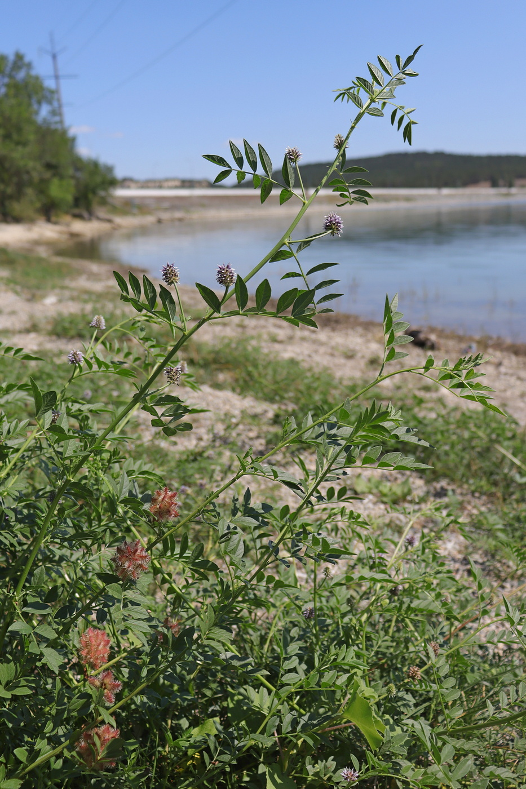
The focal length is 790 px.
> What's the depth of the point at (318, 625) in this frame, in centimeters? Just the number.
75.0
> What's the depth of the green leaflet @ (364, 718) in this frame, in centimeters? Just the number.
55.5
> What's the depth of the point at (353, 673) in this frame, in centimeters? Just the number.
60.7
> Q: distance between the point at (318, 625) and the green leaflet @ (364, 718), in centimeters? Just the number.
19.6
